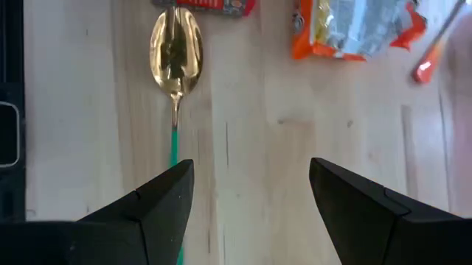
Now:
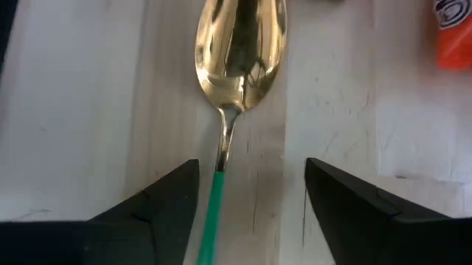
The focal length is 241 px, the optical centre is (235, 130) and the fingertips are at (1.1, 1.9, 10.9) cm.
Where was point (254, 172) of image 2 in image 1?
[196, 130]
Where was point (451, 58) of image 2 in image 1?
[298, 53]
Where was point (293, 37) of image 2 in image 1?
[210, 46]
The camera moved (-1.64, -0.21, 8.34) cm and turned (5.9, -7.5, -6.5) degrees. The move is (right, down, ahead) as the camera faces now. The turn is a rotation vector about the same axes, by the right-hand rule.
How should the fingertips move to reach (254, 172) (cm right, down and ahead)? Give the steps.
Same point in image 1: (196, 130)
Lens distortion: small
Corrected for the turn = (196, 130) rotated by (-5.9, 7.5, 6.5) degrees = (227, 152)
Shift in x = 227 - 254 = -27 px
Pixels from centre = 227 - 235 = -8 px
Depth = (focal length · move right - pixels from centre · move ahead) / shift = (241 · (-1.64) - (-8) · 8.34) / (-27) = (-395.24 - (-66.72)) / (-27) = -328.52 / (-27) = 12.2 cm
Right of the camera = (x - centre x) · depth / focal length = (254 - 235) · 12.2 / 241 = 1.0 cm
Down from the camera = (y - centre y) · depth / focal length = (172 - 130) · 12.2 / 241 = 2.1 cm
Offset = (right, down, depth) - fingertips = (1.0, 2.1, 12.2) - (1.1, 1.9, 10.9) = (-0.1, 0.2, 1.3) cm
Between the fingers? maybe
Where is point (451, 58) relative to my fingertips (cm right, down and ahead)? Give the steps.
Same point in image 1: (298, 53)
Lens distortion: small
Corrected for the turn = (298, 53) rotated by (-5.9, 7.5, 6.5) degrees = (338, 86)
Shift in x = 338 - 451 = -113 px
Pixels from centre = 338 - 235 = 103 px
Depth = (focal length · move right - pixels from centre · move ahead) / shift = (241 · (-1.64) - 103 · 8.34) / (-113) = (-395.24 - 859.02) / (-113) = -1254.26 / (-113) = 11.1 cm
Right of the camera ≈ 10.1 cm
Down from the camera ≈ -3.4 cm
Offset = (right, down, depth) - fingertips = (10.1, -3.4, 11.1) - (1.1, 1.9, 10.9) = (9.0, -5.3, 0.2) cm
Between the fingers? no
